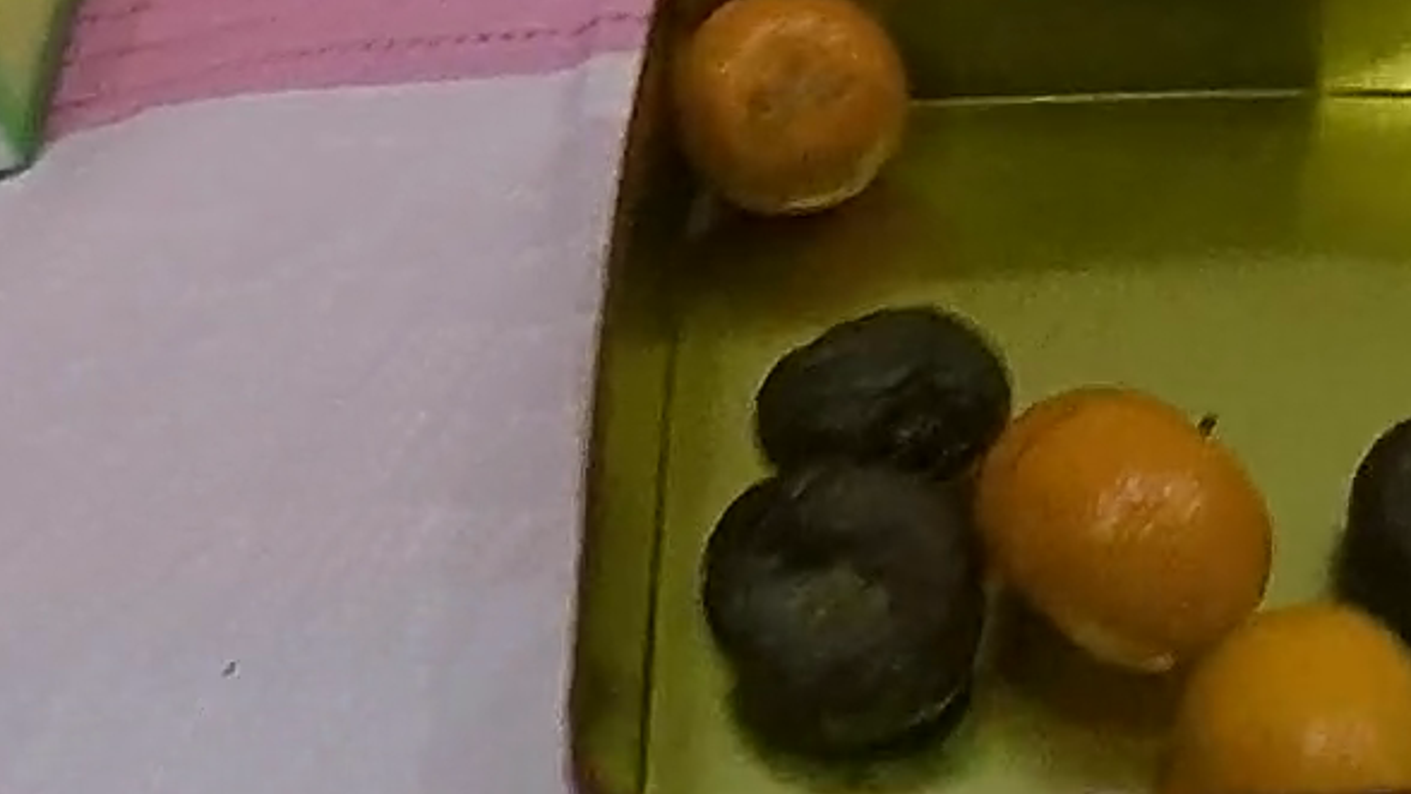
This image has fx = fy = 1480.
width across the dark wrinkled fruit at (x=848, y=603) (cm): 3.7
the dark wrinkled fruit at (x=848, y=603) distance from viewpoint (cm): 19.6
